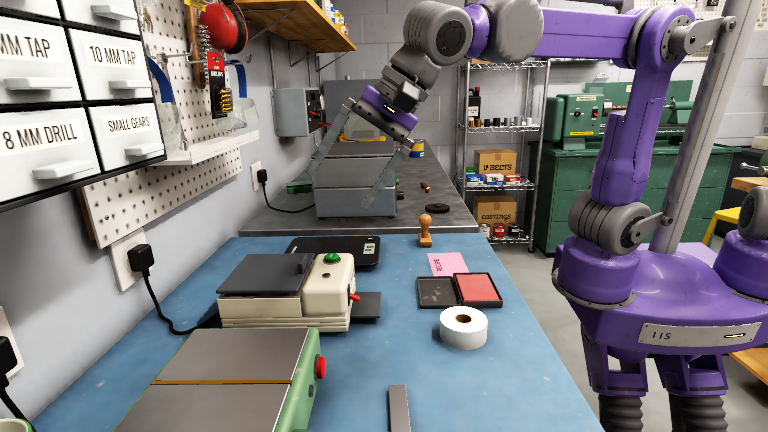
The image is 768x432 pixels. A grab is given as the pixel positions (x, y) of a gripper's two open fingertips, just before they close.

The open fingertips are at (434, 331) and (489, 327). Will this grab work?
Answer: Yes

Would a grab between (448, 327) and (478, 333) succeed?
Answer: No

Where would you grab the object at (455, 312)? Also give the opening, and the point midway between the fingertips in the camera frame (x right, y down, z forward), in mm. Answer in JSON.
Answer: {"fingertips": [[434, 328], [493, 334]], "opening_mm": 90, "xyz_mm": [123, 180, 607]}

